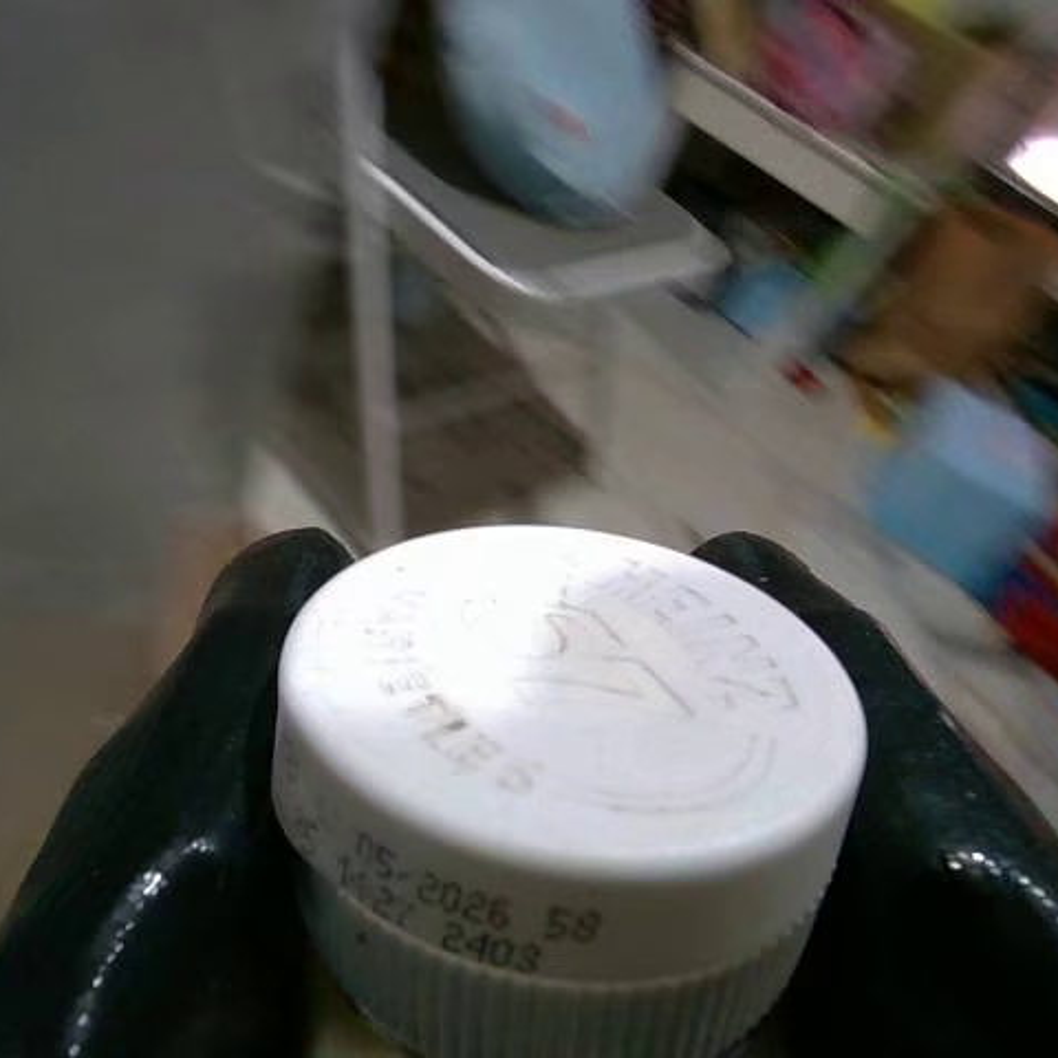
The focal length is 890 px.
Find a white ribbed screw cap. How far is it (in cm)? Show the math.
Position in the image: (565, 750)
Edges: (272, 791), (858, 791)
Size in the image = 858 - 272 = 586 px
Real size: about 3.8 cm
Depth = focal length * real size / size in the image = 890 * 3.8 / 586 = 5.8 cm
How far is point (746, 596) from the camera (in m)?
0.070
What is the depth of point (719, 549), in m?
0.089
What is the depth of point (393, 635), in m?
0.063
